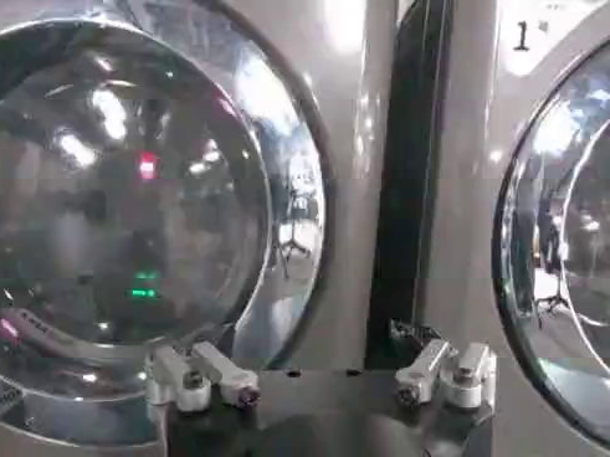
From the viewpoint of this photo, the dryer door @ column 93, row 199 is 55.8 centimeters away.
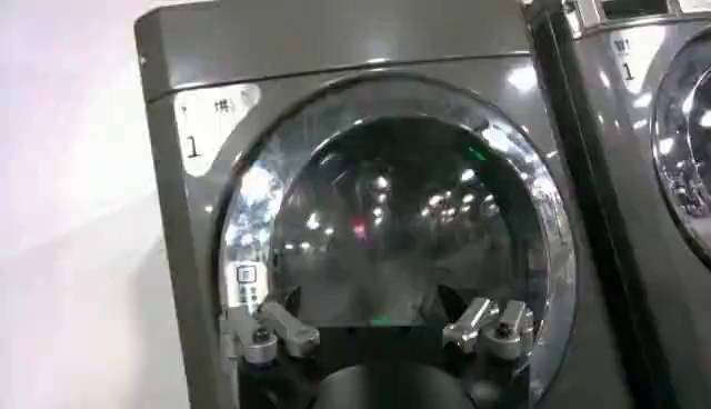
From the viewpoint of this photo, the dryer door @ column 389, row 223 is 56.5 centimeters away.
